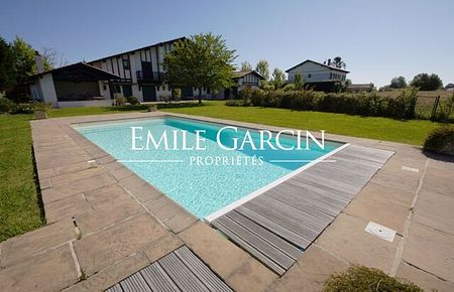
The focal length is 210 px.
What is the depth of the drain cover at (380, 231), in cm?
268.4
